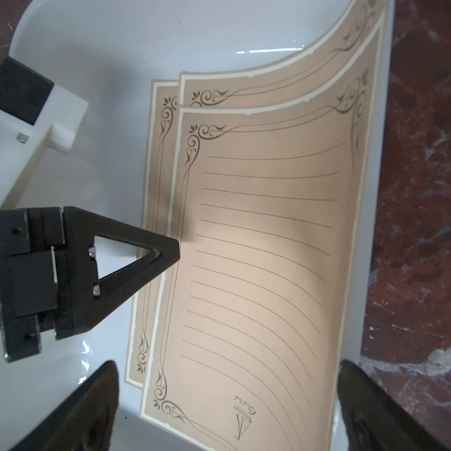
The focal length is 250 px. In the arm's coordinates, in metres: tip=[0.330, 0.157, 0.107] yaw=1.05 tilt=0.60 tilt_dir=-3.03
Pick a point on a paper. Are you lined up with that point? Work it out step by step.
Paper: pixel (238, 389)
Where the gripper would land if lowered vertically: (277, 304)
Offset right in the picture ≈ -0.030 m
Offset up in the picture ≈ -0.063 m
Picture right, in the arm's axes = (cos(yaw), sin(yaw)) = (cos(1.05), sin(1.05)) = (0.498, 0.867)
Picture up, in the arm's axes = (-sin(yaw), cos(yaw)) = (-0.867, 0.498)
Move = offset right × picture right + offset up × picture up = -0.030 × (0.498, 0.867) + (-0.063) × (-0.867, 0.498) = (0.040, -0.057) m
Goal = tip + move = (0.330, 0.157) + (0.040, -0.057) = (0.370, 0.100) m
Distance to move = √(0.040² + (-0.057)²) = 0.070 m
Lined up (within 0.02 m)? 0.070 ≥ 0.02, so no
